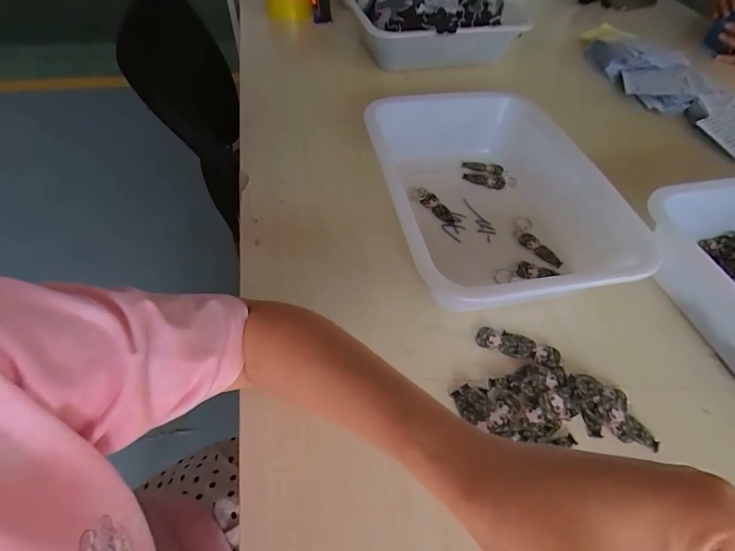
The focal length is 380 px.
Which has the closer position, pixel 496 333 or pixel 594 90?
pixel 496 333

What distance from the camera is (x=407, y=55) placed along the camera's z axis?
77.7cm

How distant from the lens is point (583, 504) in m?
0.121

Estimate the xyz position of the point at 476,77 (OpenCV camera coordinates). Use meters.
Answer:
(0.228, -0.417, 0.800)

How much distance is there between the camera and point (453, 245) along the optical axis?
1.563 ft

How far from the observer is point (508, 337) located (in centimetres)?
38.9

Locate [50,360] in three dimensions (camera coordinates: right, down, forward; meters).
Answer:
(-0.157, 0.042, 0.189)

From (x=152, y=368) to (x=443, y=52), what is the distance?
806 mm

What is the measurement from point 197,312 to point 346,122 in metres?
0.905

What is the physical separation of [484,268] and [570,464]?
1.100 feet

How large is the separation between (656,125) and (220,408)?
1.167m

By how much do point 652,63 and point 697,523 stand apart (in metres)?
0.993

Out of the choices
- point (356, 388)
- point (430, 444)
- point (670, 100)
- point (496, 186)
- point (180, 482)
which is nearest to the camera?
point (430, 444)

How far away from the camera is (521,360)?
375 millimetres

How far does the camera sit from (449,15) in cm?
71.4

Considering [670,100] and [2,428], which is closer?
[2,428]

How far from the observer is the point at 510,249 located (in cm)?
46.7

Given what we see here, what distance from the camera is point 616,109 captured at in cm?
72.1

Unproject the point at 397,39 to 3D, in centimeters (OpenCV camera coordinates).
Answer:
(5.6, -43.3, 69.9)

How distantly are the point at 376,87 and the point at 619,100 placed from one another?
475 mm

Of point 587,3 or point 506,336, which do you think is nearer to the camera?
point 506,336

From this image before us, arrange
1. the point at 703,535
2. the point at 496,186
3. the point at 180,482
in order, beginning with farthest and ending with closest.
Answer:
the point at 496,186 → the point at 180,482 → the point at 703,535

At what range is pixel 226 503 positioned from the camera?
1.345 feet
